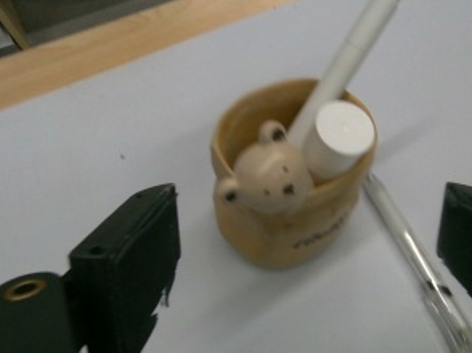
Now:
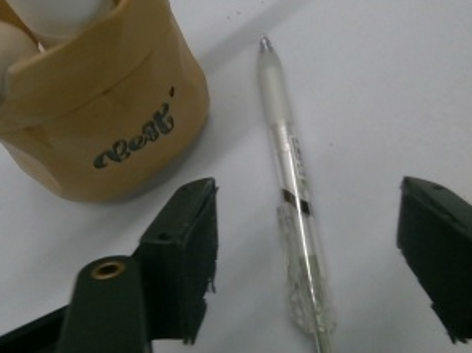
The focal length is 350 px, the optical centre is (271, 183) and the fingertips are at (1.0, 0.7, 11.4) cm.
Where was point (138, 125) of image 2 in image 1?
[330, 224]
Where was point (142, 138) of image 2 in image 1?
[325, 232]
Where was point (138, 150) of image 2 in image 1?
[319, 239]
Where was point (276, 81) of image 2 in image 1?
[389, 201]
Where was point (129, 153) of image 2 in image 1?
[314, 241]
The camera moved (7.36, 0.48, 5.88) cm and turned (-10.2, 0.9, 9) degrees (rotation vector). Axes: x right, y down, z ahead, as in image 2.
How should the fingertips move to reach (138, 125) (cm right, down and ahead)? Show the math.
In image 1: (330, 224)
Lens distortion: small
Corrected for the turn = (330, 224) rotated by (10.2, -0.9, -9) degrees = (325, 152)
Shift in x = 325 - 138 = 187 px
Pixels from centre = 325 - 271 = 54 px
Depth = (focal length * move right - pixels from centre * move ahead) / shift = (350 * 7.36 - 54 * 5.88) / 187 = (2576 - 317.52) / 187 = 2258.48 / 187 = 12.1 cm
Right of the camera = (x - centre x) * depth / focal length = (138 - 271) * 12.1 / 350 = -4.6 cm
Down from the camera = (y - centre y) * depth / focal length = (125 - 183) * 12.1 / 350 = -2.0 cm
From the fingertips = (right, down, depth) - fingertips = (-4.6, -2.0, 12.1) - (1.0, 0.7, 11.4) = (-5.6, -2.7, 0.7) cm
Would the fingertips close on that exact spot? no
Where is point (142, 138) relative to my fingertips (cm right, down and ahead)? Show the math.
In image 1: (325, 232)
Lens distortion: small
Corrected for the turn = (325, 232) rotated by (10.2, -0.9, -9) degrees = (321, 161)
Shift in x = 321 - 142 = 179 px
Pixels from centre = 321 - 271 = 50 px
Depth = (focal length * move right - pixels from centre * move ahead) / shift = (350 * 7.36 - 50 * 5.88) / 179 = (2576 - 294) / 179 = 2282 / 179 = 12.7 cm
Right of the camera = (x - centre x) * depth / focal length = (142 - 271) * 12.7 / 350 = -4.7 cm
Down from the camera = (y - centre y) * depth / focal length = (138 - 183) * 12.7 / 350 = -1.6 cm
From the fingertips = (right, down, depth) - fingertips = (-4.7, -1.6, 12.7) - (1.0, 0.7, 11.4) = (-5.7, -2.3, 1.3) cm
Would the fingertips close on that exact spot? no
